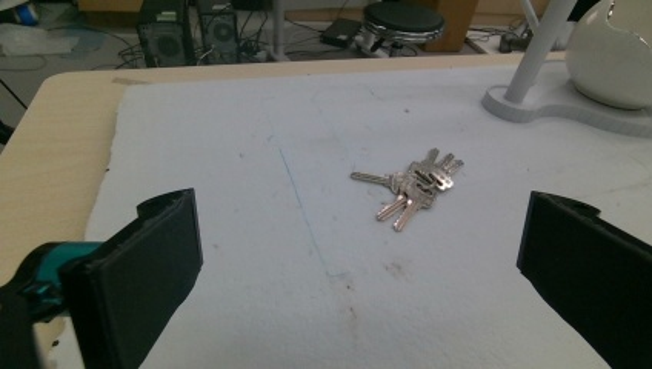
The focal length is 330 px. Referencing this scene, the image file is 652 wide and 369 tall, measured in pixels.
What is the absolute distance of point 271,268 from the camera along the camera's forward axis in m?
0.203

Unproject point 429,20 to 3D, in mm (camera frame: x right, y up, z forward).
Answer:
(391, 619, 1254)

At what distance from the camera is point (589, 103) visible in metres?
0.377

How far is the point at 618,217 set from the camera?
264mm

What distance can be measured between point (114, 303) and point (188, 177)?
0.685ft

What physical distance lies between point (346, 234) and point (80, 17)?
282.9 cm

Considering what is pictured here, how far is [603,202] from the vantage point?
27.6 cm

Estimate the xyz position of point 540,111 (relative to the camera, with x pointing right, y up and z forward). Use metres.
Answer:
(0.236, 0.081, 0.365)

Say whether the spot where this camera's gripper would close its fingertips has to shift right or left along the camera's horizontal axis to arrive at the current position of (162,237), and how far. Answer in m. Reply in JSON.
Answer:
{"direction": "left", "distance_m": 0.045}

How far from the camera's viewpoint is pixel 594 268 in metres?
0.070

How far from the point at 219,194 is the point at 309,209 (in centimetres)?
6.7

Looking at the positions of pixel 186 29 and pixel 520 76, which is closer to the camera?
pixel 520 76

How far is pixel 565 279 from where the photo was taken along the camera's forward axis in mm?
78

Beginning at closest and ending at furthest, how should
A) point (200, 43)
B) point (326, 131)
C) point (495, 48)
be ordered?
point (326, 131)
point (200, 43)
point (495, 48)

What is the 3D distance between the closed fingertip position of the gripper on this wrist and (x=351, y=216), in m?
0.127

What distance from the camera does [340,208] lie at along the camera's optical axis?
9.59 inches

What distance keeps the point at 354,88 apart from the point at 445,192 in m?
0.175

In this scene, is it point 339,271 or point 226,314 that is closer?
point 226,314

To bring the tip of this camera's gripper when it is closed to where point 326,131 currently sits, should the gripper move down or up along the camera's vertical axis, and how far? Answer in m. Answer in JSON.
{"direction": "up", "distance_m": 0.057}

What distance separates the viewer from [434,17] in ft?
4.233

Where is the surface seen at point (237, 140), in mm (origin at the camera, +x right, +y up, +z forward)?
(-77, 38, 290)

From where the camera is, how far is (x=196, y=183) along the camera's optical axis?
0.248m

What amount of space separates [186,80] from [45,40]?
2230 mm

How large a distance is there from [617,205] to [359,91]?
0.259 meters

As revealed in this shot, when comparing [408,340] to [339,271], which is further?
[339,271]

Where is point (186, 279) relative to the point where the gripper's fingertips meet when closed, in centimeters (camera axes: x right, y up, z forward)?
(-4.5, -1.6, -3.0)

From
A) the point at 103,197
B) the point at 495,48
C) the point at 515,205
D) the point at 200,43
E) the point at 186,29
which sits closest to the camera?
the point at 103,197
